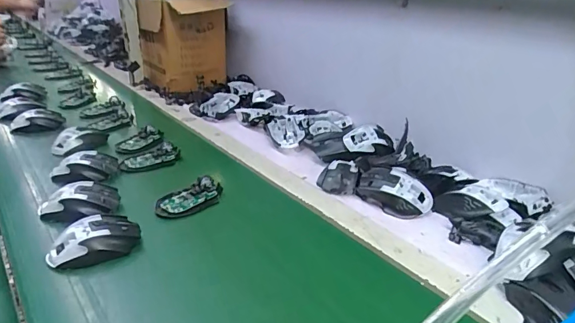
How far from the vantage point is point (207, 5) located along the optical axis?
1147mm

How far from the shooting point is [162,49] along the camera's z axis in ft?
4.098

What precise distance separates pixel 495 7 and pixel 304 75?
617 millimetres

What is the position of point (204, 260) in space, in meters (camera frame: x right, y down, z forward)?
(-0.113, 0.135, 0.574)

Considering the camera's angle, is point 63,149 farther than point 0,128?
No

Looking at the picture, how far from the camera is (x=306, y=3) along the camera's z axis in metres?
1.058

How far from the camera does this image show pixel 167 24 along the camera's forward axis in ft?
3.811

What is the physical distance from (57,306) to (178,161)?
0.385 metres

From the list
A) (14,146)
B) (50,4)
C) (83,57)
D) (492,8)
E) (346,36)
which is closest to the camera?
(492,8)

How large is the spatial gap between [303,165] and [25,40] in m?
1.765

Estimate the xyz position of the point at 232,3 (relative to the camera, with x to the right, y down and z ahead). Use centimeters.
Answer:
(-15.1, -43.7, 116.3)

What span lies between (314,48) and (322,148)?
17.73 inches

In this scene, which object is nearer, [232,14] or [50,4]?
[232,14]

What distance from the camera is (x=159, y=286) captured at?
529 millimetres

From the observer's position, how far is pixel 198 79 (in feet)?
4.049

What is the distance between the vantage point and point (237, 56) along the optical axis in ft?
4.261

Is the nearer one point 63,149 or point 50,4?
point 63,149

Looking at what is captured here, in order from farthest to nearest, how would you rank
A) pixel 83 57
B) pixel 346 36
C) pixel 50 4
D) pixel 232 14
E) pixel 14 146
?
pixel 50 4
pixel 83 57
pixel 232 14
pixel 346 36
pixel 14 146

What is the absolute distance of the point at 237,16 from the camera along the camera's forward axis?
119.8 centimetres

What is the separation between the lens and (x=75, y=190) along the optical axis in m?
0.655

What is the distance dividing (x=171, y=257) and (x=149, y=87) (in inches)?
34.83

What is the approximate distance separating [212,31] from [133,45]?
27.1 cm

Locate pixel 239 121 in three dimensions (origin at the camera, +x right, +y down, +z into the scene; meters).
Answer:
(-0.119, -0.099, 1.037)
